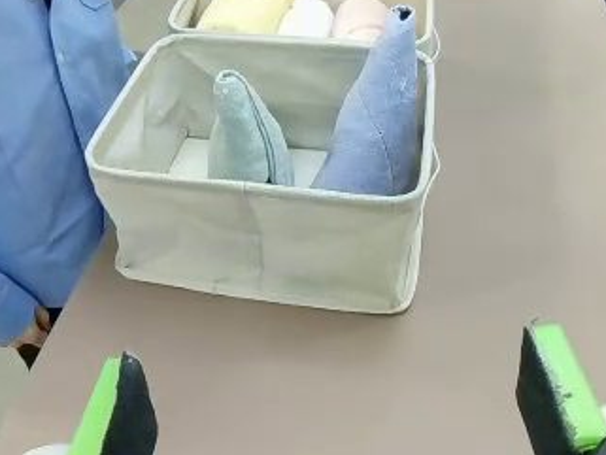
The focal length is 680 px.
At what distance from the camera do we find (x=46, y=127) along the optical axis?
72.8 centimetres

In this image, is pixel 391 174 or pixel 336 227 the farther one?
pixel 391 174

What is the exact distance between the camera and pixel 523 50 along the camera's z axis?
2.971 ft

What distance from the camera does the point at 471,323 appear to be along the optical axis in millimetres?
591

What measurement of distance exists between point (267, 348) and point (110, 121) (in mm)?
240

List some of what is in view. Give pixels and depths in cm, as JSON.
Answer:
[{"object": "pink roll", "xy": [363, 16], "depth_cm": 80.2}]

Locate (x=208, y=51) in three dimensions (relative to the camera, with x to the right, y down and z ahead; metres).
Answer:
(-0.096, -0.180, 0.681)

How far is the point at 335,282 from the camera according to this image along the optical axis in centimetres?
58.2

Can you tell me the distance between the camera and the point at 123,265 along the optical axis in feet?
2.032

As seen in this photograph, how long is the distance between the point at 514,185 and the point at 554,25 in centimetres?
38.6

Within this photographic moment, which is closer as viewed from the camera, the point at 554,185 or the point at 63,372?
the point at 63,372

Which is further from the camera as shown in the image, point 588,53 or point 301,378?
point 588,53

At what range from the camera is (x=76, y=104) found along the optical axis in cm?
75.1

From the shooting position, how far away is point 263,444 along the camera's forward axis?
1.685ft

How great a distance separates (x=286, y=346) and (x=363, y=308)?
76 mm

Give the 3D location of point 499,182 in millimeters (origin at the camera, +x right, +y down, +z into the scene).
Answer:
(212, -46, 718)

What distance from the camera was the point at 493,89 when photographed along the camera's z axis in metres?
0.836

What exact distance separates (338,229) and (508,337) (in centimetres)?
18.7
